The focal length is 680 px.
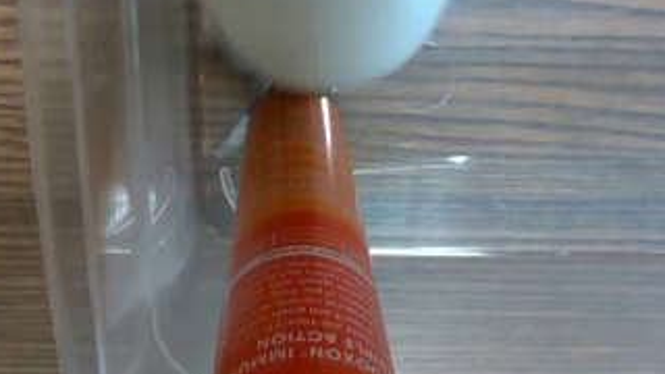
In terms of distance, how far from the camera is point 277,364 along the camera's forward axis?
8.8cm

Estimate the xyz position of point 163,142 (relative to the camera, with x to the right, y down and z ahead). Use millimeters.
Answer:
(-50, -13, 196)

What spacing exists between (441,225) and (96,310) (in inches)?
4.41

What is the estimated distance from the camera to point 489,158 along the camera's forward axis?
0.676 feet

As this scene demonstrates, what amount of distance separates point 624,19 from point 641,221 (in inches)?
2.51

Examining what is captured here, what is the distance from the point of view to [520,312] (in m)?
0.223

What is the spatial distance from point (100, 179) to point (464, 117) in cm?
10.9

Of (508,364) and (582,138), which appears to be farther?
(508,364)

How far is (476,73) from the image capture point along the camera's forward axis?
0.648 feet

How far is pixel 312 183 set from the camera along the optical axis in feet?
0.445

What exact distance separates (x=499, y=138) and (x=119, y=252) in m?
0.121

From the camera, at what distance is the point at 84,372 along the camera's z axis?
21.8cm

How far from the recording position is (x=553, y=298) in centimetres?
22.3

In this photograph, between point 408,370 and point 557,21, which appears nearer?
point 557,21

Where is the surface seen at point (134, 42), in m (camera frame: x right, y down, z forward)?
(-0.056, -0.040, 0.187)

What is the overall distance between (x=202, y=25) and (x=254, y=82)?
0.021 meters

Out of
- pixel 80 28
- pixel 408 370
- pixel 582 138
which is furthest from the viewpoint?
pixel 408 370

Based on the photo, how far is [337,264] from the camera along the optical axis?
0.365 feet

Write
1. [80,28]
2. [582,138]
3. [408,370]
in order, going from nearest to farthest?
1. [80,28]
2. [582,138]
3. [408,370]

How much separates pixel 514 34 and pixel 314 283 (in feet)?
0.396

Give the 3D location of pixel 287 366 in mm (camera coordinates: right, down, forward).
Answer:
(-6, 23, 88)

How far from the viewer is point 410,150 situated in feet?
0.666
